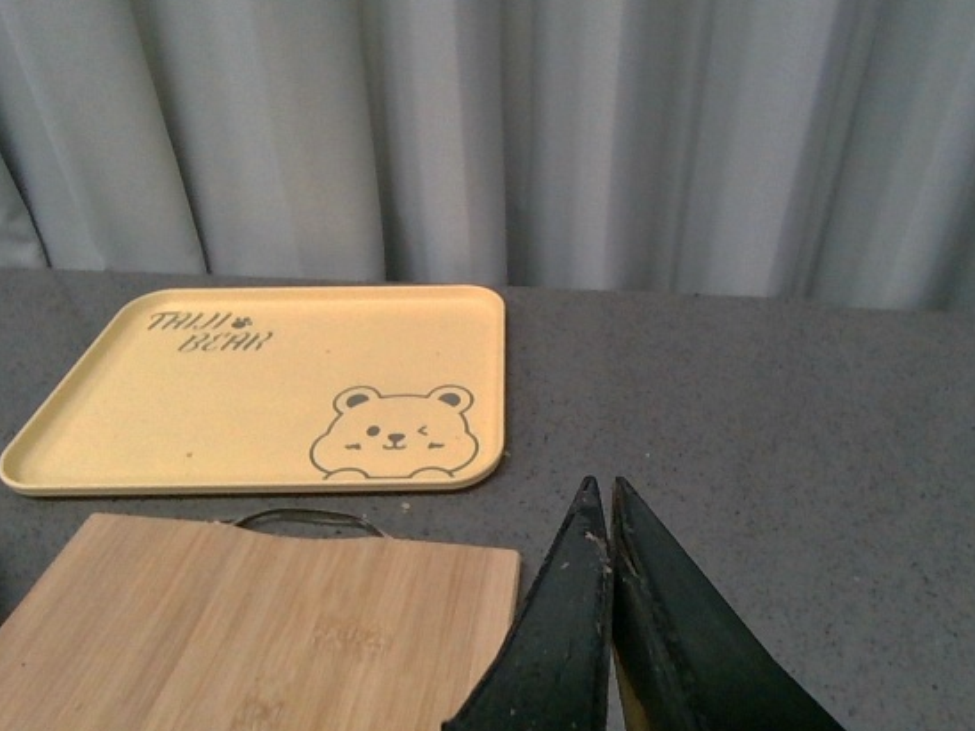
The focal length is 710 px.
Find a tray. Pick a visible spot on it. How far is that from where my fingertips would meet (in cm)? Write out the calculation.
Where the fingertips would meet: at (583, 497), depth ~ 10.0 cm
Tray: at (228, 390), depth ~ 51.2 cm
Ahead = object depth - fingertip depth = 51.2 - 10.0 = 41.2 cm
Right of the fingertips ~ -22.5 cm
Down from the fingertips ~ 1.6 cm
Distance = sqrt(ahead**2 + right**2 + down**2) = sqrt(41.2**2 + (-22.5)**2 + 1.6**2) = 47.0 cm
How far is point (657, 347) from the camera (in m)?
0.563
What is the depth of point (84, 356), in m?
0.525
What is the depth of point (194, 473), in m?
0.441
